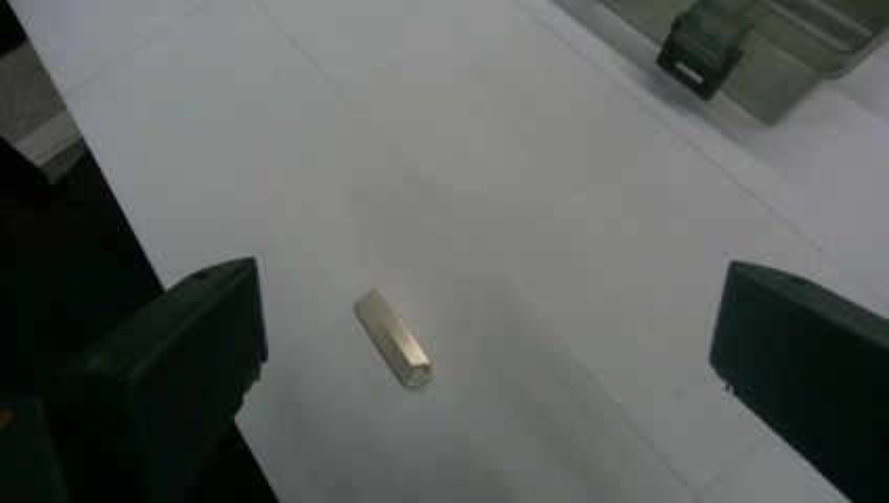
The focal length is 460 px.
Width across the small silver metal stick, please. [centimetres]
Answer:
1.4
What's the depth of the small silver metal stick in this frame in centimetres?
Answer:
16.5
How long is the small silver metal stick physically in centimetres?
Answer:
3.8
